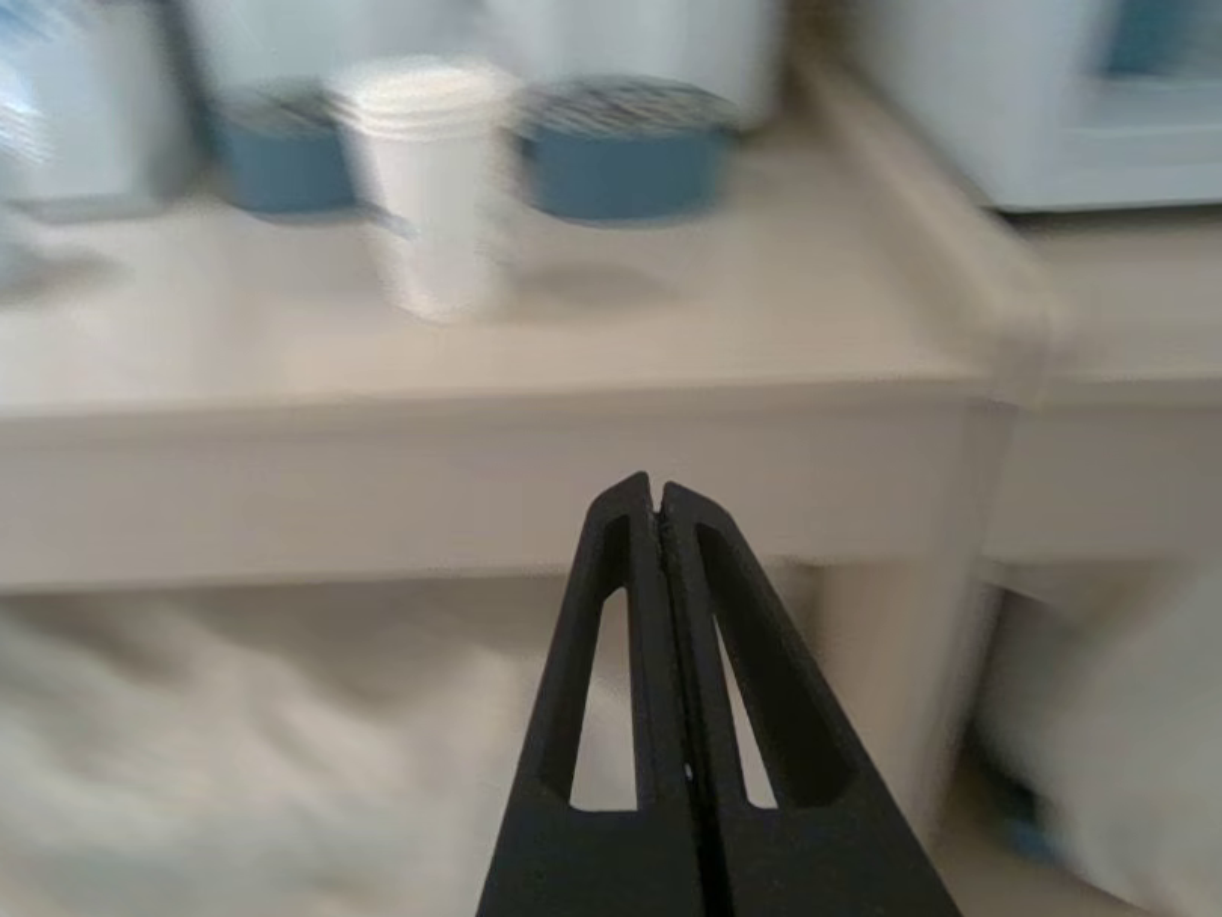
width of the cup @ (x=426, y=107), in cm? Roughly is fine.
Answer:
Somewhere near 7 centimeters.
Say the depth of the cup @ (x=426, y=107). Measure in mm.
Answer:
Estimated at 404 millimeters.
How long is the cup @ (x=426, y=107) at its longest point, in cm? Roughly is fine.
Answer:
12 centimeters.
